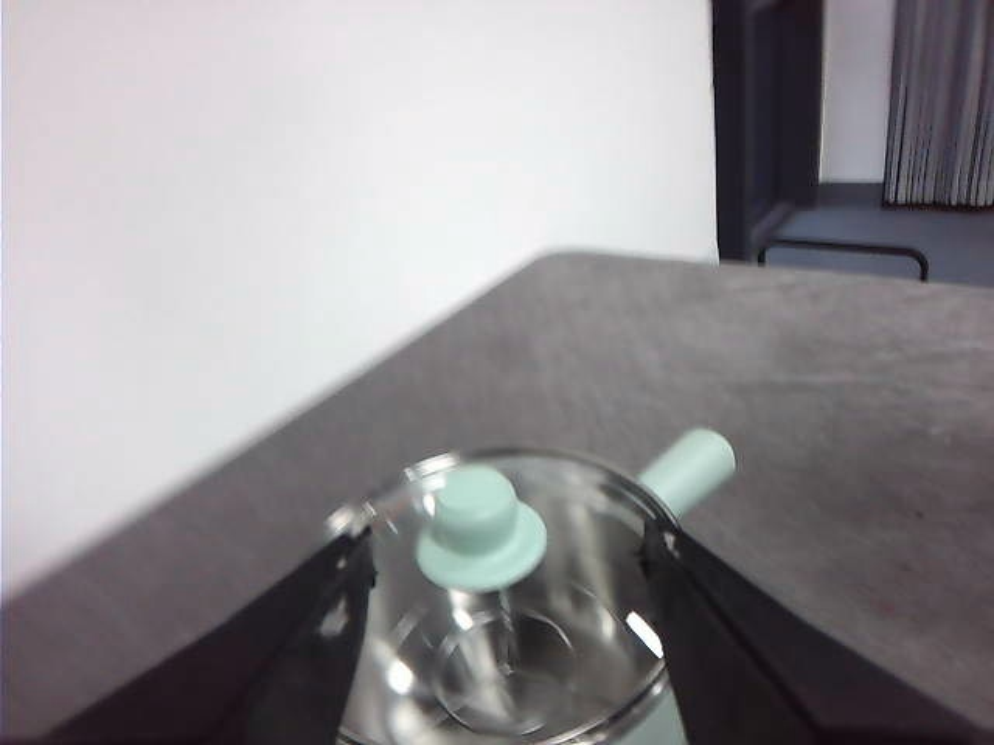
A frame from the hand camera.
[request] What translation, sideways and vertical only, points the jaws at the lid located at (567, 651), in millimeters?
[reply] Right 26 mm / down 162 mm.
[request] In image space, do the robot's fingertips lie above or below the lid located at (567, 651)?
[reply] Above.
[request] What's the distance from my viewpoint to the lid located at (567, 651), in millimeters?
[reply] 325 mm.
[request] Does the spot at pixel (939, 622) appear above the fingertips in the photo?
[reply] No.
